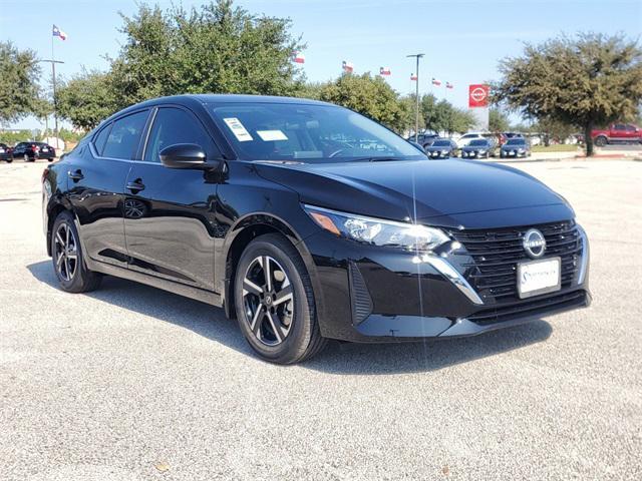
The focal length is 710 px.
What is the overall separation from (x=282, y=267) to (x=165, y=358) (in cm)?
101

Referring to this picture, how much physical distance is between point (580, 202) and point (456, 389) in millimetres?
11381

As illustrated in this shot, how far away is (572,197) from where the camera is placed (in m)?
15.2

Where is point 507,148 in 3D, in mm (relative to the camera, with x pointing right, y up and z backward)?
(12127, 5982, -46469)

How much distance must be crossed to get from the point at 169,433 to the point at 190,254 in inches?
66.4

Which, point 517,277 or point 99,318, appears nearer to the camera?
point 517,277

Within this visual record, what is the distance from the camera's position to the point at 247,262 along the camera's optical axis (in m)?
4.24

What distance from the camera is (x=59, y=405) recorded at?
3.60 m

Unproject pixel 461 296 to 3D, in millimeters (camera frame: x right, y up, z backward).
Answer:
(721, -285, -3646)

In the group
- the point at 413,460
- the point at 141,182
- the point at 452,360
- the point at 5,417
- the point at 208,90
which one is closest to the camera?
the point at 413,460

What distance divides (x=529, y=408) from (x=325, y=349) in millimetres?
1402

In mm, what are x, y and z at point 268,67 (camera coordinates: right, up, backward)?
(-2362, 7762, -31984)

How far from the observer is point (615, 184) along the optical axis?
18.8 metres

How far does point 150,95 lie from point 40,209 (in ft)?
60.6

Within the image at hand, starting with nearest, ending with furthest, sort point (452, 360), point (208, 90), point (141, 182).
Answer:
point (452, 360)
point (141, 182)
point (208, 90)

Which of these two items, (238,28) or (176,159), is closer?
(176,159)

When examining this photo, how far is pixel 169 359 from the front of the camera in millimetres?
4336

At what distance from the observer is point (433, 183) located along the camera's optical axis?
406cm

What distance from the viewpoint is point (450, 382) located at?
3.81 m

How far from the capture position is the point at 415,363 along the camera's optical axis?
4.14 metres

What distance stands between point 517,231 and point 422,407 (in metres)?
1.09

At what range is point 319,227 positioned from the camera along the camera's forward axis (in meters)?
3.78

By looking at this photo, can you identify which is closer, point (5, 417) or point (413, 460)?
point (413, 460)
